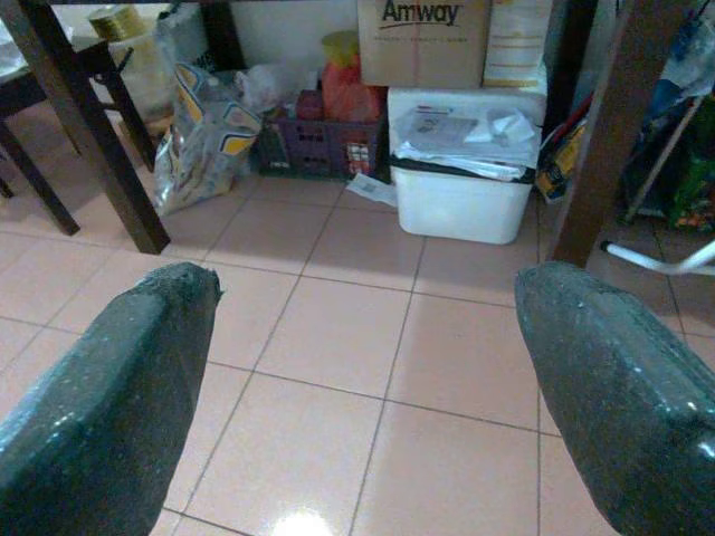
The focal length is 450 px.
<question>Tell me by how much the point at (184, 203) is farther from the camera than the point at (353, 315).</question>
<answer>12.9 inches</answer>
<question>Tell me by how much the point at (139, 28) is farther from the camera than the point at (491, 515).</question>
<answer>25.7 inches</answer>
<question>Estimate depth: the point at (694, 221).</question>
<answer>39.1 inches</answer>
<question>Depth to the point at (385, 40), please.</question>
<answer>41.8 inches</answer>
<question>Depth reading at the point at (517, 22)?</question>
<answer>38.8 inches</answer>
